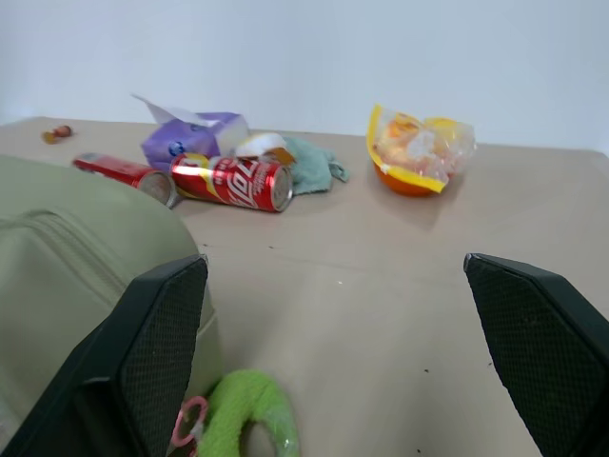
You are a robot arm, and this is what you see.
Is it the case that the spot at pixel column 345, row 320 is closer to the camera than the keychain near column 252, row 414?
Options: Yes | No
No
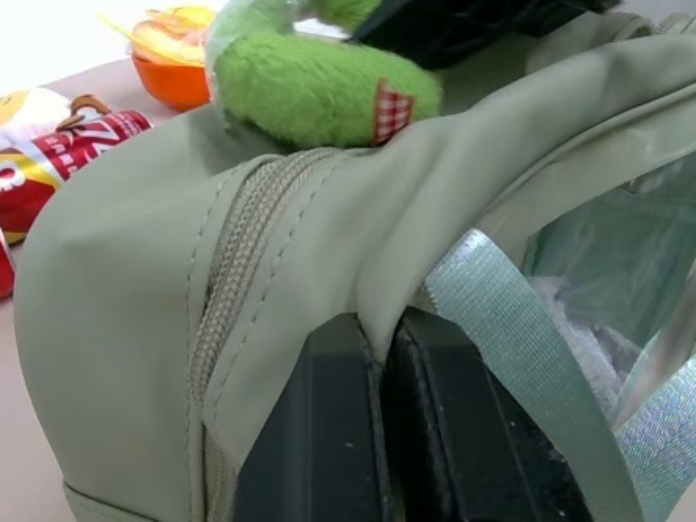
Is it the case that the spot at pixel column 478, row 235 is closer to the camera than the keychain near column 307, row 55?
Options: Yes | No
Yes
